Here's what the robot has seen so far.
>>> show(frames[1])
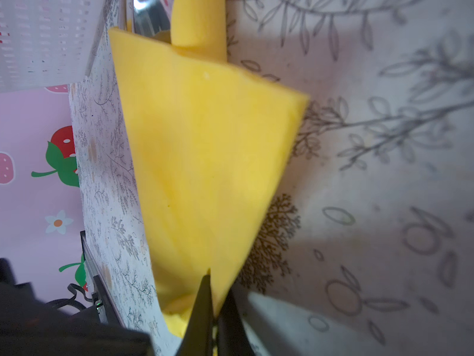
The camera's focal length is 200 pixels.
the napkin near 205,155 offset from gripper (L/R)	Left 0.3cm
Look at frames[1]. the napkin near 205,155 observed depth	7.5cm
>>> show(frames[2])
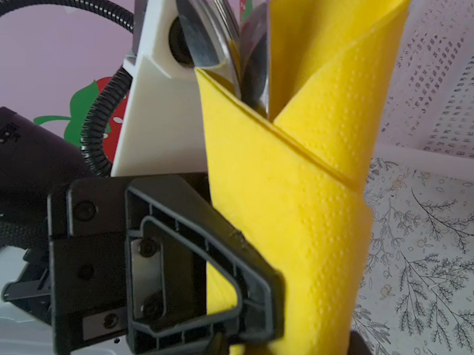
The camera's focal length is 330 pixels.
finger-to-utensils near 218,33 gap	9.4cm
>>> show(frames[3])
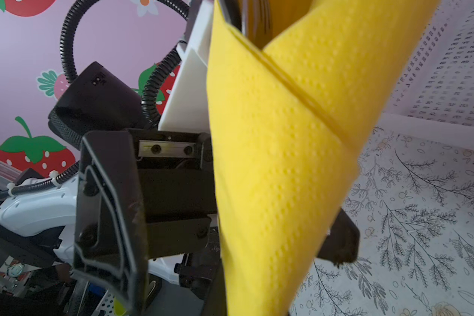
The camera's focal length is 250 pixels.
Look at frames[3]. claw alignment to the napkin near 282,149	Right 0.9cm, up 5.8cm
